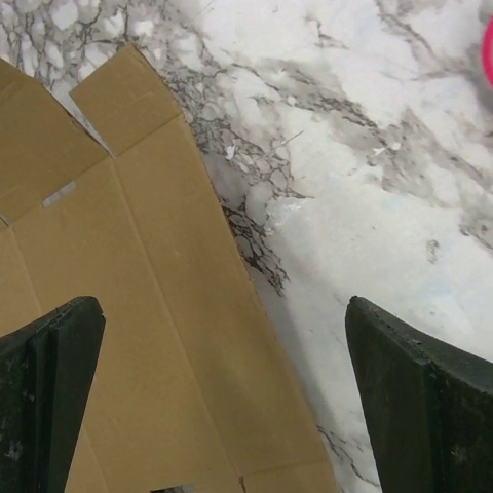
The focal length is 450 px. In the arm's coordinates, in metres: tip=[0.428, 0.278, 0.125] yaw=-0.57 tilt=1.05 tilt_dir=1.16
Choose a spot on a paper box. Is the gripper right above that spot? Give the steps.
Paper box: pixel (138, 307)
Going straight down, the gripper lands at: (261, 309)
Gap right in the image ≈ -0.069 m
Gap up in the image ≈ 0.002 m
Image right, in the arm's axes = (cos(yaw), sin(yaw)) = (cos(-0.57), sin(-0.57)) = (0.842, -0.540)
Image up, in the arm's axes = (-sin(yaw), cos(yaw)) = (0.540, 0.842)
Move = gap right × image right + gap up × image up = -0.069 × (0.842, -0.540) + 0.002 × (0.540, 0.842) = (-0.057, 0.039) m
Target = tip + move = (0.428, 0.278) + (-0.057, 0.039) = (0.371, 0.317) m
Length of the move = √((-0.057)² + 0.039²) = 0.069 m
Lined up (within 0.02 m)? 0.069 ≥ 0.02, so no
